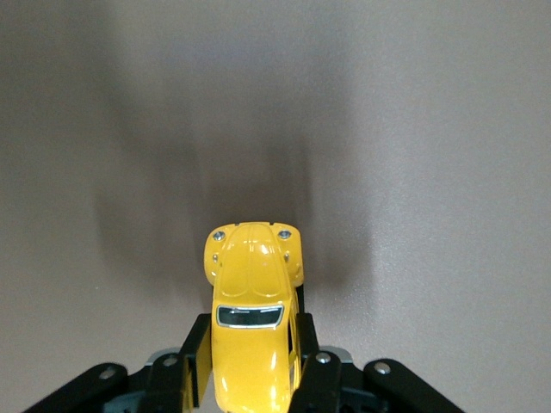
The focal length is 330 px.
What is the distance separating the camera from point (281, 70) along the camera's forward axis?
0.518 ft

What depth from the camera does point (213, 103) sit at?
16.2 cm

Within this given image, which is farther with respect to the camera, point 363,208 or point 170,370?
point 363,208

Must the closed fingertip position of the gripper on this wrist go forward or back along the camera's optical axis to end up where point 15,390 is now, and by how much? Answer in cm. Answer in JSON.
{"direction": "forward", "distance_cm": 2.3}

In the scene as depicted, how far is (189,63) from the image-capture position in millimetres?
161

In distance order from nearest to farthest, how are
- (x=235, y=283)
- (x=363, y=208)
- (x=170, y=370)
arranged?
(x=170, y=370)
(x=235, y=283)
(x=363, y=208)

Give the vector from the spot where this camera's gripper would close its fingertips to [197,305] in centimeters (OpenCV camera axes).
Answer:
(-3.1, -0.8, 1.0)

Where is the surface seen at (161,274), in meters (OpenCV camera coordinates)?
(-0.061, 0.035, 0.173)

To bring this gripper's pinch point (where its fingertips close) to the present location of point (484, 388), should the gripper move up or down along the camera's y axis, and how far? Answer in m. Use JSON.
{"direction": "down", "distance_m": 0.032}

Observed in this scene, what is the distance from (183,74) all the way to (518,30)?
0.15 meters

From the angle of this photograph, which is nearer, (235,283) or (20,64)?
(235,283)

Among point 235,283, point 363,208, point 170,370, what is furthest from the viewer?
point 363,208

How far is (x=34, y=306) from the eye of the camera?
181mm

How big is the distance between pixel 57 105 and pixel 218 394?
16.0 centimetres

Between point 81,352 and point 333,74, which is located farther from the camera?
point 81,352

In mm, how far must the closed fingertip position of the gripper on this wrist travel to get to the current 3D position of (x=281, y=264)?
42

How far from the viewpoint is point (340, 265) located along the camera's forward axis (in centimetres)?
16.6

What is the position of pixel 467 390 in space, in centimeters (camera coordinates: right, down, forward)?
(9.7, 9.3, 16.8)

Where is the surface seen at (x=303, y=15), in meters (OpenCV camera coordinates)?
(0.012, -0.090, 0.155)

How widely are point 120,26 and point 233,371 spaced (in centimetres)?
16.9

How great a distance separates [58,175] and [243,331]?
125 millimetres

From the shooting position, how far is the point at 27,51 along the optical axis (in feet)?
0.55

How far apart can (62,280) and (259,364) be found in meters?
0.12

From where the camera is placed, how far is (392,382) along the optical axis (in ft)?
0.33

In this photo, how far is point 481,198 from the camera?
6.21 inches

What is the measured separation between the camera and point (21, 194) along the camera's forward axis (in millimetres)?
174

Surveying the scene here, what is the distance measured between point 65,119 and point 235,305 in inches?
5.06
